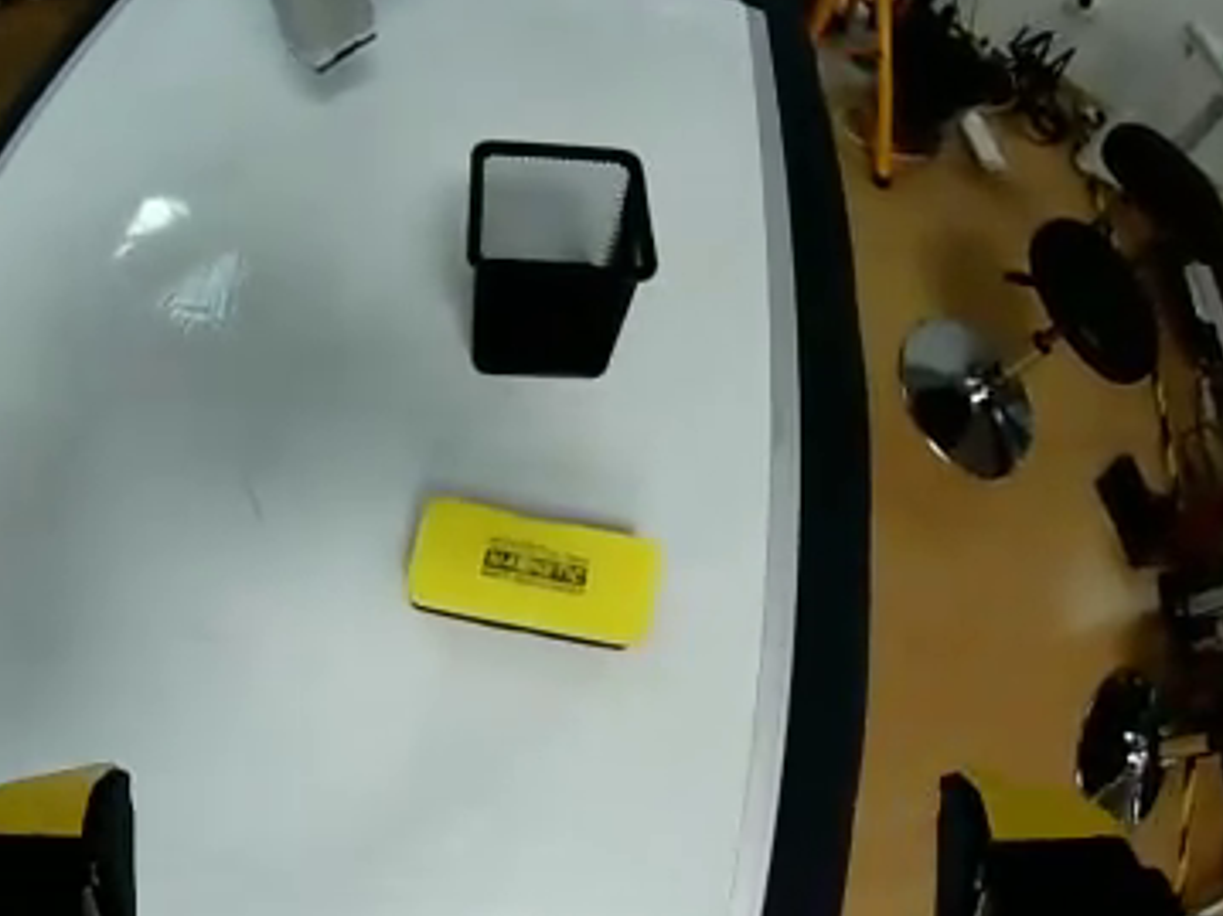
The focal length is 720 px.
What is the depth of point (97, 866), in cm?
6.5
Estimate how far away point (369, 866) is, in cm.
28.5
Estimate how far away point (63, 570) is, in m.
0.315
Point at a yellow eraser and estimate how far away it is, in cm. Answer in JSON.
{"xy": [492, 566], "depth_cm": 31.4}
